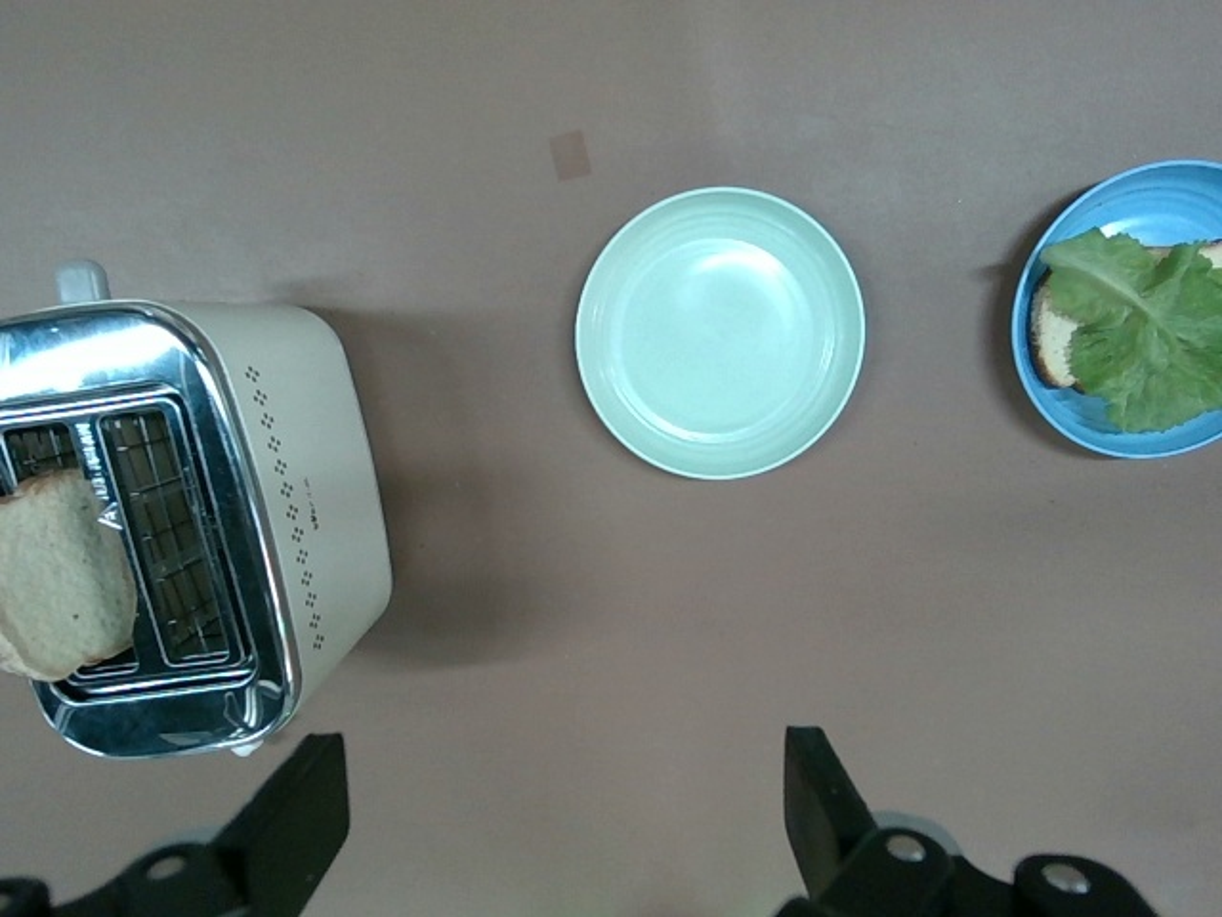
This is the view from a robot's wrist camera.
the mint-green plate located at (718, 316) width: 19.8 centimetres
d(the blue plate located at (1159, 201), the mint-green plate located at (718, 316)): 30.7 centimetres
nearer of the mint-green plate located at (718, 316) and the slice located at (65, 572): The slice
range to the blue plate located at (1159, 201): 49.8 centimetres
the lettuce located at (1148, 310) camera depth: 47.9 centimetres
